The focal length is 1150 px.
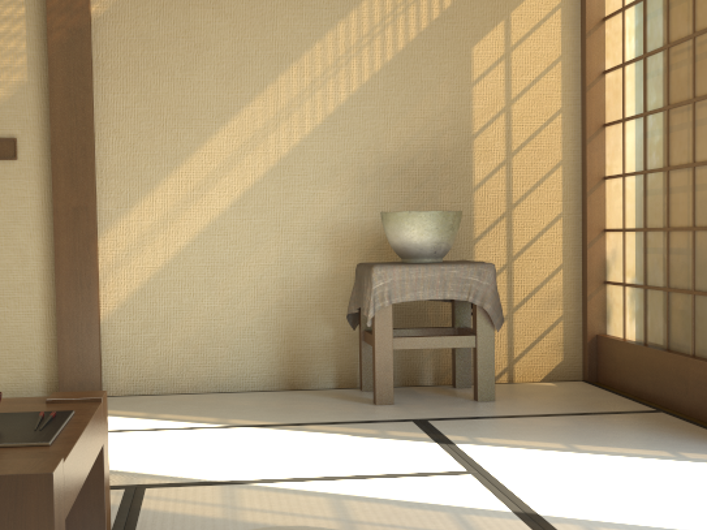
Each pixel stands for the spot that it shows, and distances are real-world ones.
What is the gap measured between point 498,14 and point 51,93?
6.95 feet

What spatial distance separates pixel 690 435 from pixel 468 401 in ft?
3.70

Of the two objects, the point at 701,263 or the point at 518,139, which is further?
the point at 518,139

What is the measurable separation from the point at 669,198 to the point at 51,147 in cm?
272

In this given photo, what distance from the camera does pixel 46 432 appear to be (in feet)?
7.34

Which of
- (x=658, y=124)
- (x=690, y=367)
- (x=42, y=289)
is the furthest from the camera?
(x=42, y=289)

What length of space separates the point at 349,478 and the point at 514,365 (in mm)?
2342

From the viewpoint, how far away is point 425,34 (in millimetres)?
5508

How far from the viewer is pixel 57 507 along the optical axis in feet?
6.18

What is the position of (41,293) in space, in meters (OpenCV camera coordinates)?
(-1.44, 0.13, 5.32)

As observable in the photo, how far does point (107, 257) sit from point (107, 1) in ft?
3.83

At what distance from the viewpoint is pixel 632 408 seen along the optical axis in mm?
4671

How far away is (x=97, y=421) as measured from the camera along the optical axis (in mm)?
2564

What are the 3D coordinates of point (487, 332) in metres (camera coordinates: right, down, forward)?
(0.57, 0.29, 4.91)

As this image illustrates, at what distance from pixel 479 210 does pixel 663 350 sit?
1.21 metres

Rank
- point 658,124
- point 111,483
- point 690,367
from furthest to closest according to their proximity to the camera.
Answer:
1. point 658,124
2. point 690,367
3. point 111,483

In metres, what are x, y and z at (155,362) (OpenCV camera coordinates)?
(-0.93, 0.46, 5.39)

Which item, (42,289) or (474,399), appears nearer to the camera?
(474,399)

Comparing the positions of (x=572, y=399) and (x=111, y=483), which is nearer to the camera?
(x=111, y=483)

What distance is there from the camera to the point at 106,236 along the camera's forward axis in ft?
17.5

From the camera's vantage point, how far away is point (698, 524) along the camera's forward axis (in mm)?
2816

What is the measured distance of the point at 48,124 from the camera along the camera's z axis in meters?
5.30

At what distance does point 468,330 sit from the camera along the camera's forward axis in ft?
17.0
